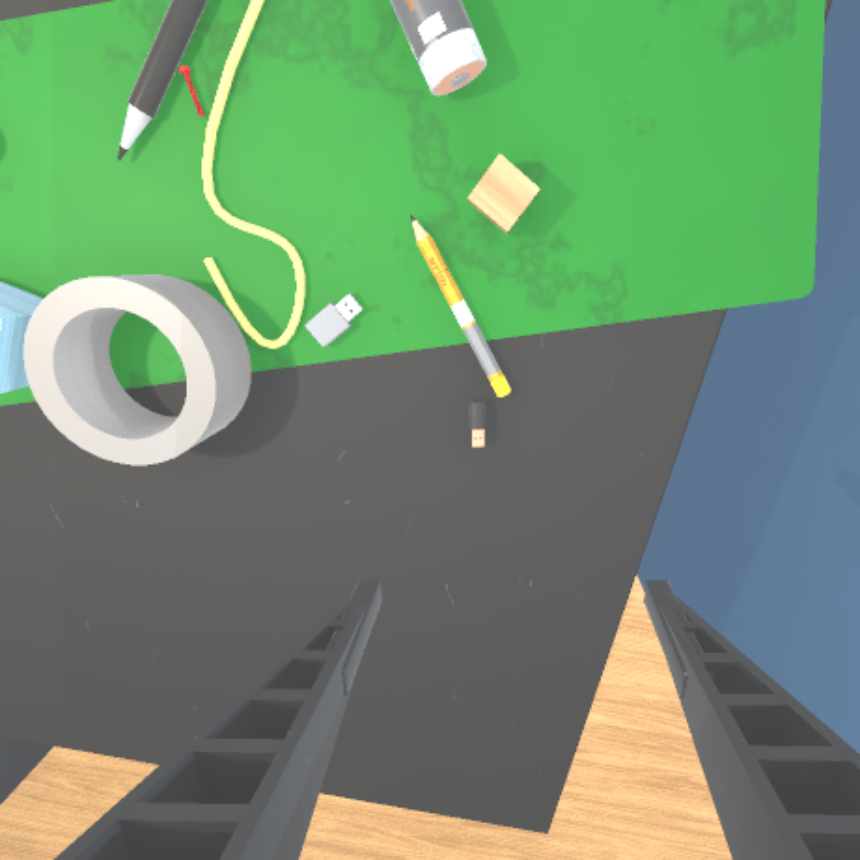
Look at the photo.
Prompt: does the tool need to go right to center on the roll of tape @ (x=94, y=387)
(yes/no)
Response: No

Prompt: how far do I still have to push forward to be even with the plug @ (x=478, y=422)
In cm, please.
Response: 19.9 cm forward.

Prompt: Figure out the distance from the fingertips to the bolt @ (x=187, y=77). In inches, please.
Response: 13.2 in from the fingertips.

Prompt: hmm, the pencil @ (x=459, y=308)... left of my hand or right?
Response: From what I can see, left.

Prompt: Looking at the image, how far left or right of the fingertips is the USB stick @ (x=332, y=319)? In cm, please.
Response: It's 11.1 cm to the left.

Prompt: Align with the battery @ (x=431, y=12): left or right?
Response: Going by the photo, left.

